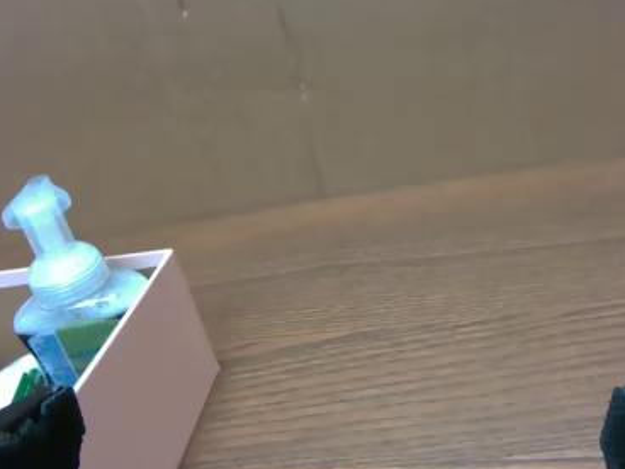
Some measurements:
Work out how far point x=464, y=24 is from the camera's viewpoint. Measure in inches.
Roughly 21.0 inches from the viewpoint.
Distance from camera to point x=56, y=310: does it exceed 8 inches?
yes
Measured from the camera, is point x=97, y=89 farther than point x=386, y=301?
yes
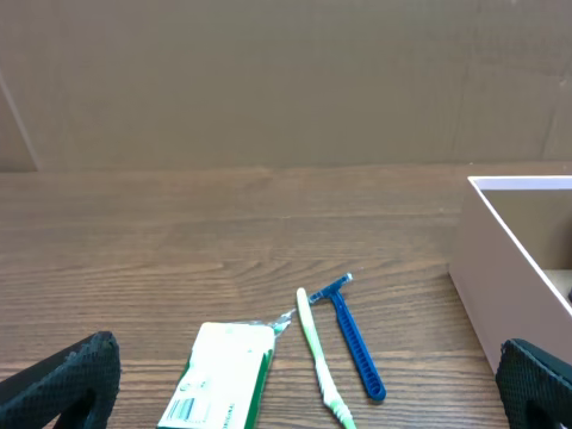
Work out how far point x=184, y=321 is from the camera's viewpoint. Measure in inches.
Roughly 13.3 inches from the viewpoint.
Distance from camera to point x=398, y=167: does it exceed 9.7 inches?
yes
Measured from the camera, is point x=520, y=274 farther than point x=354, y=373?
no
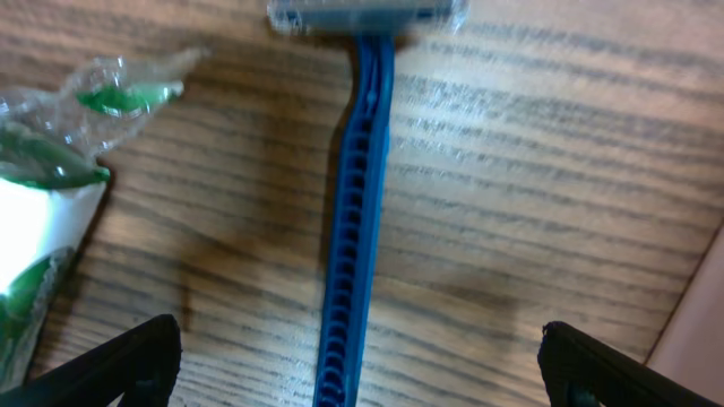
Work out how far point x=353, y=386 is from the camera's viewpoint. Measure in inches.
Roughly 4.0 inches from the viewpoint.
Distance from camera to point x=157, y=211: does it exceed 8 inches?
no
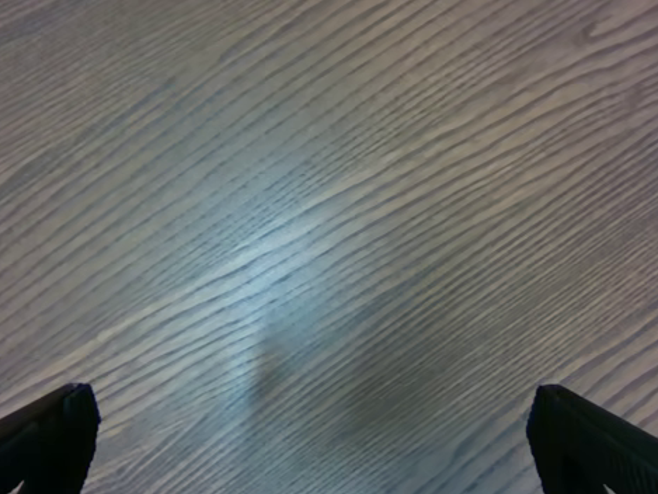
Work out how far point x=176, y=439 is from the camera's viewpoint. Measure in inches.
Roughly 10.2 inches from the viewpoint.
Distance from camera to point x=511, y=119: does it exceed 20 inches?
no
